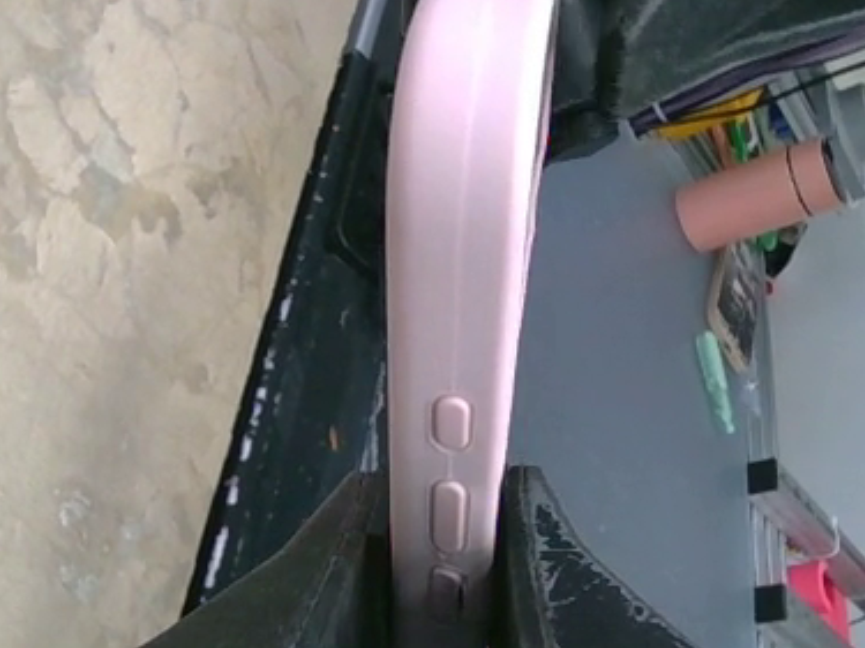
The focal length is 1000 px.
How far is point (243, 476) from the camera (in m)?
0.387
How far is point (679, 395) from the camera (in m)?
0.776
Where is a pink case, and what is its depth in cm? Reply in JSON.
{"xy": [469, 109], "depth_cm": 7.9}
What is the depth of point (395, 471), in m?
0.097
